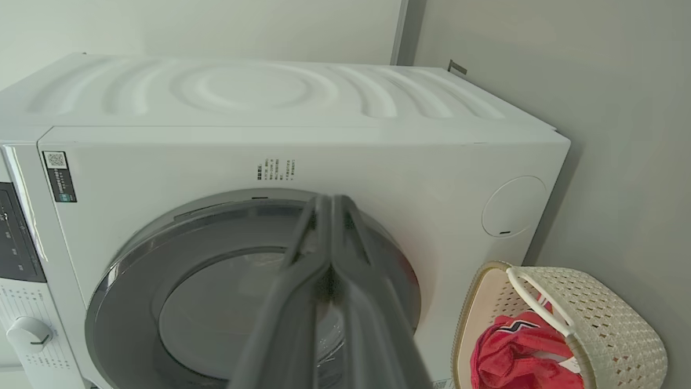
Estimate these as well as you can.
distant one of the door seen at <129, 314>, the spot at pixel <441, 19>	The spot at pixel <441, 19>.
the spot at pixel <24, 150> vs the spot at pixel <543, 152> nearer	The spot at pixel <24, 150>.
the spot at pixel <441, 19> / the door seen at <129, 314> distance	937 millimetres.
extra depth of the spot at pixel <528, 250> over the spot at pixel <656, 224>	142 millimetres.
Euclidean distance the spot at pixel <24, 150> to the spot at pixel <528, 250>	689 millimetres.
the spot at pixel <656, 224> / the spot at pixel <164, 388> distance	716 millimetres.
